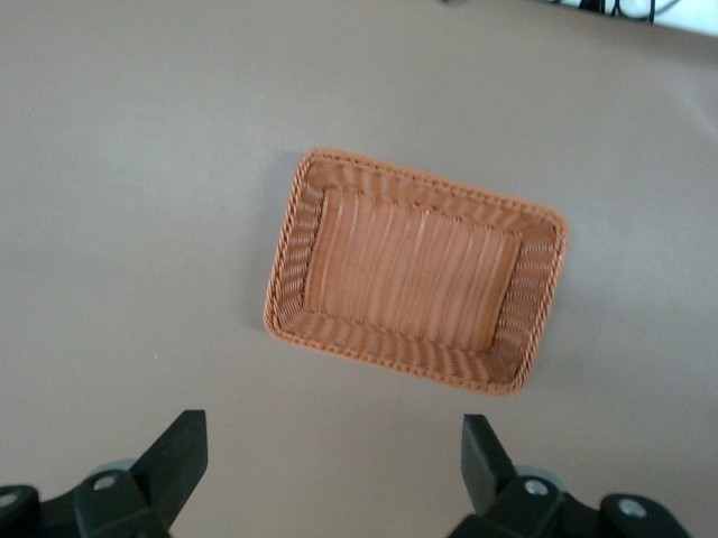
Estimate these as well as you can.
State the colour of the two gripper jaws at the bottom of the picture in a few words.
Black
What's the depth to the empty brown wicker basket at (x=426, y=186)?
525 millimeters
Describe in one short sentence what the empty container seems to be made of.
It seems to be made of woven wicker or a wicker-like material.
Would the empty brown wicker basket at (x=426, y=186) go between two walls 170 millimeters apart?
no
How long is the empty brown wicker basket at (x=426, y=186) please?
341 millimeters
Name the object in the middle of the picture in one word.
Basket
